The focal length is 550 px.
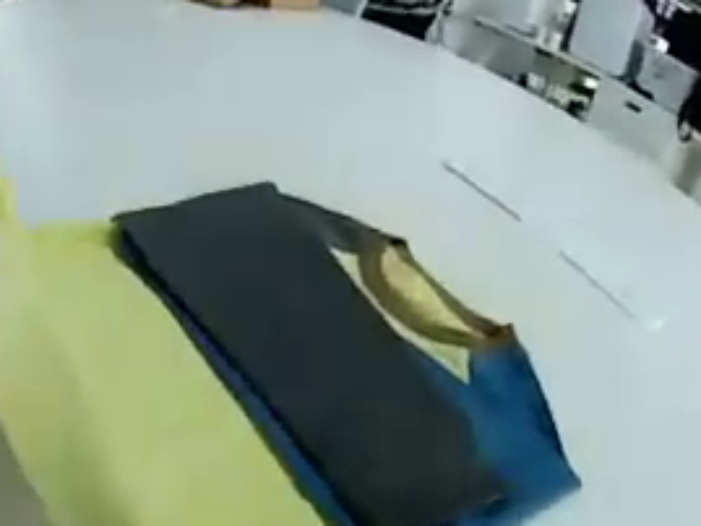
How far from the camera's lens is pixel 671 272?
0.60 metres

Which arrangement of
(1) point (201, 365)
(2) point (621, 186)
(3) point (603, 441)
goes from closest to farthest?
(1) point (201, 365)
(3) point (603, 441)
(2) point (621, 186)

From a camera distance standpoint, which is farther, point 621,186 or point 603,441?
point 621,186

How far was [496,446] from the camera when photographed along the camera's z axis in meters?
0.30

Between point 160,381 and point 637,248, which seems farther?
point 637,248

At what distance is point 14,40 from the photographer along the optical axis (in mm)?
899

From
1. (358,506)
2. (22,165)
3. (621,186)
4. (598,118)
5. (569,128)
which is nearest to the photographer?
(358,506)

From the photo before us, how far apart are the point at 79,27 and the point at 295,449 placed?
1.08 m

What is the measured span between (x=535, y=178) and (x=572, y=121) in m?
0.46

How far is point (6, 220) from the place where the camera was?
25.7 centimetres

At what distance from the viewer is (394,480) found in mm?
252

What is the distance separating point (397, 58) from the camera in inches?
42.26

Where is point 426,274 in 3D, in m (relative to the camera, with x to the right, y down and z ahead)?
(0.058, 0.008, 0.423)

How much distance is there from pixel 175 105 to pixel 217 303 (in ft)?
1.30

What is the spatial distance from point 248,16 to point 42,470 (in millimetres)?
1247

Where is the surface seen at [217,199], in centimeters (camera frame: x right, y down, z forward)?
(-10.1, -5.1, 42.4)

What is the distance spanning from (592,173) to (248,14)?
866 mm

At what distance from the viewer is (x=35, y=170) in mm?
451

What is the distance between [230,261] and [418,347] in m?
0.13

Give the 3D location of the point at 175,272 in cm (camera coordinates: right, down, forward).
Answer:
(-11.0, 0.4, 34.0)

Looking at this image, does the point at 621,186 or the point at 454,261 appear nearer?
the point at 454,261

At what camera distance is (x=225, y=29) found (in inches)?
41.37

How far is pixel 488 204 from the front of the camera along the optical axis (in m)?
0.57
